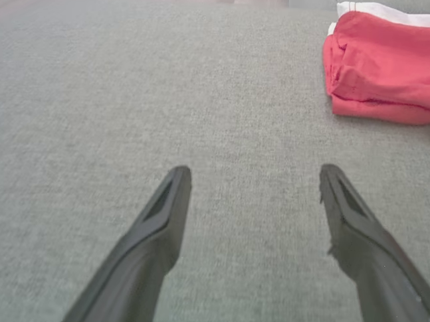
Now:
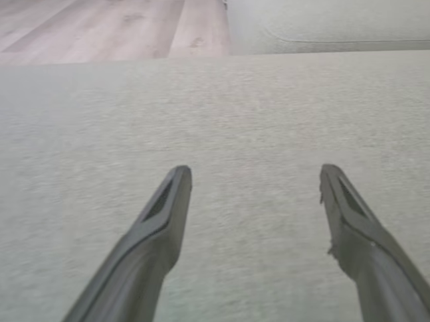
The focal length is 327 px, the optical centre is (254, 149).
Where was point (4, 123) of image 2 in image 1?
[137, 27]
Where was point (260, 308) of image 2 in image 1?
[340, 144]
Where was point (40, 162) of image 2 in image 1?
[173, 51]
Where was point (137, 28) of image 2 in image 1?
out of view
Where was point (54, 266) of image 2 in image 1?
[198, 105]
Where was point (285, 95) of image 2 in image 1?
hidden
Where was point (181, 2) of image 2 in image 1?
out of view
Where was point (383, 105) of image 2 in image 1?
out of view
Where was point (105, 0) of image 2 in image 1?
out of view
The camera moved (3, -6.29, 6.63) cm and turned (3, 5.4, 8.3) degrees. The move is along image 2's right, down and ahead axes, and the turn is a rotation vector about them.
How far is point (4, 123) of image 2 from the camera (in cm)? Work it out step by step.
Same point in image 1: (137, 27)
Lens distortion: too large to triangulate
Depth ≈ 23.6 cm
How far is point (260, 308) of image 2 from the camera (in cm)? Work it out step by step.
Same point in image 1: (340, 144)
Lens distortion: small
Without the rotation = (340, 144) rotated by (-3, -5.4, -8.3) degrees = (307, 151)
Parallax in y = 151 - 308 = -157 px
Pixels from centre = 151 - 149 = 2 px
Depth = (focal length × move down - pixels from centre × move ahead) / parallax = (327 × (-6.29) - 2 × 6.63) / (-157) = (-2056.83 - 13.26) / (-157) = -2070.09 / (-157) = 13.2 cm
